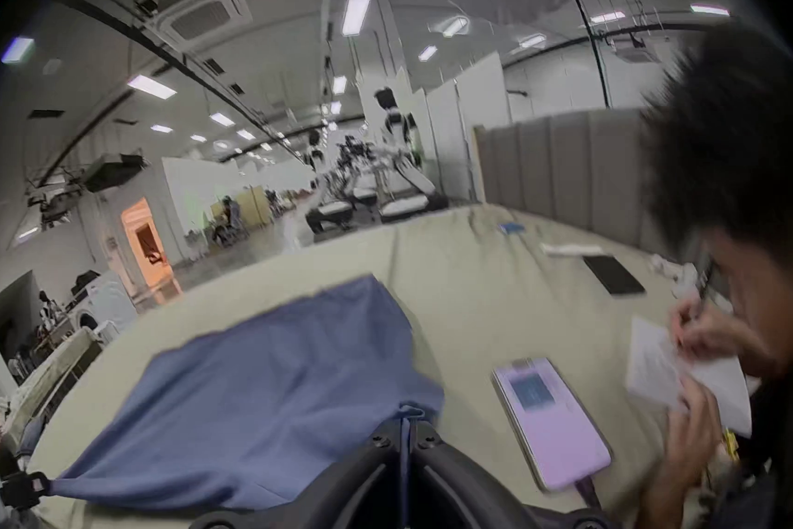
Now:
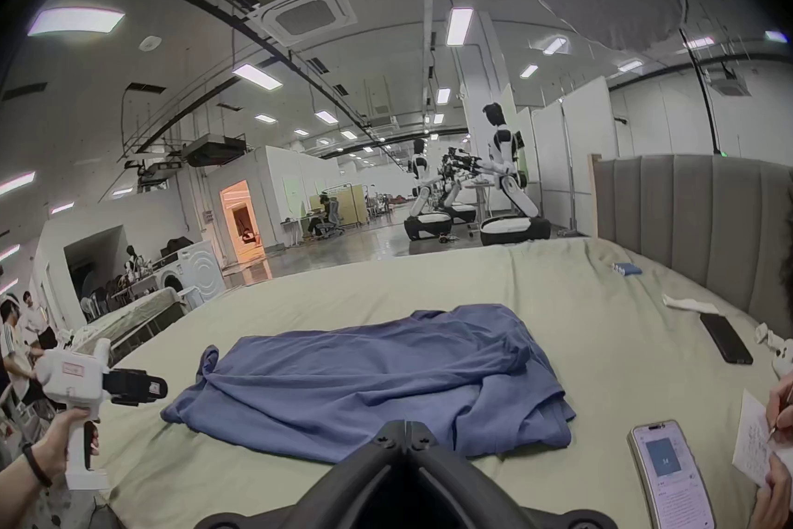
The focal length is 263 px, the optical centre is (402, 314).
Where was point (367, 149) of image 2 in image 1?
[265, 146]
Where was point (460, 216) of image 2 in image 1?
[362, 202]
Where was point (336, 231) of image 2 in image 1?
[240, 236]
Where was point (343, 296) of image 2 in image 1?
[238, 300]
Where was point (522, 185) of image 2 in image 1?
[417, 164]
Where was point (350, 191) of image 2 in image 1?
[251, 193]
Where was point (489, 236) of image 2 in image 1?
[388, 218]
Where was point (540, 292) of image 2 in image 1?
[417, 262]
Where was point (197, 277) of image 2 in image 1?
[109, 310]
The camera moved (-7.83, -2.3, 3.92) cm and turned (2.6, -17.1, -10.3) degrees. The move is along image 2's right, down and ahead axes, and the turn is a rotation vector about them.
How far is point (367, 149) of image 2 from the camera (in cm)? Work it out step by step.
In image 1: (265, 146)
Lens distortion: too large to triangulate
Depth by eye ≈ 705.9 cm
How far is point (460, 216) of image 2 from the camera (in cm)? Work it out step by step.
In image 1: (362, 202)
Lens distortion: small
With the camera's turn undone = (362, 202) rotated by (-2.6, 17.1, 10.3) degrees = (460, 217)
Disparity in y = 217 - 216 = 1 px, too small to triangulate
Depth by eye ≈ 465.2 cm
